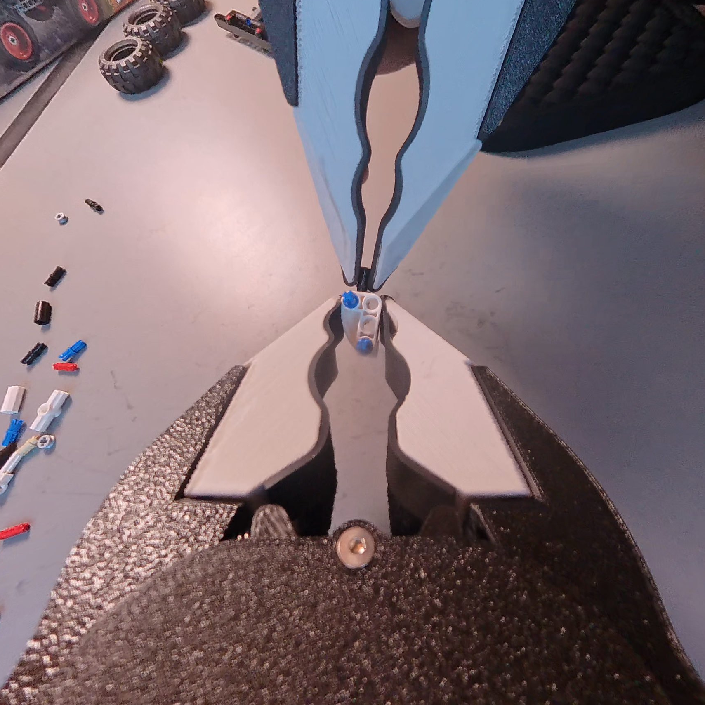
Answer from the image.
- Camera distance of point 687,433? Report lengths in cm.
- I'd estimate 14.6 cm.
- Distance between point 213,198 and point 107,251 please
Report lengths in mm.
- It's about 89 mm.
